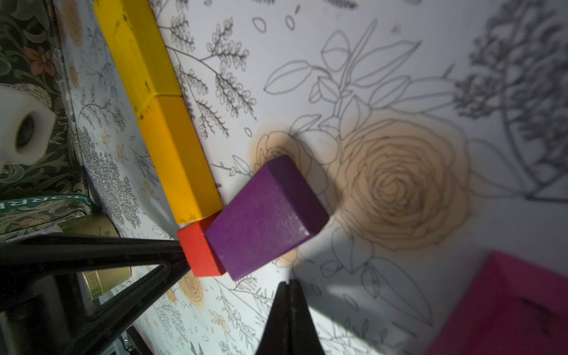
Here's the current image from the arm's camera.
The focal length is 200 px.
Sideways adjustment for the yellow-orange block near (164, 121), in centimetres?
left 6.1

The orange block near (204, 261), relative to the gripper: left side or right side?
left

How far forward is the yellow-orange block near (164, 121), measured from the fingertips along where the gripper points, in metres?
0.036

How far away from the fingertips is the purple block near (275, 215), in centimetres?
4.5

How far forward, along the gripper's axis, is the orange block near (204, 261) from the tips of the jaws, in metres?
0.015

